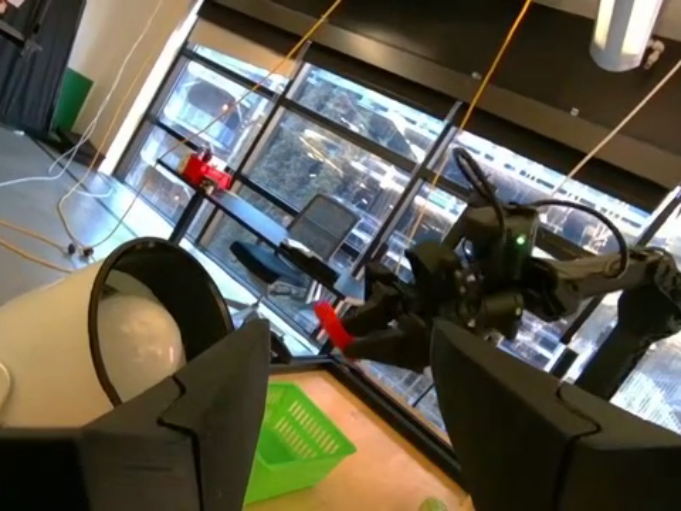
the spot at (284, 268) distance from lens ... 9.8 ft
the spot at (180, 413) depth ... 0.2 ft
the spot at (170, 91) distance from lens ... 15.4 ft
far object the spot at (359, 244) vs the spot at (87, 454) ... the spot at (359, 244)
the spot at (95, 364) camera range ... 0.6 ft
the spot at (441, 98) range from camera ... 11.8 ft
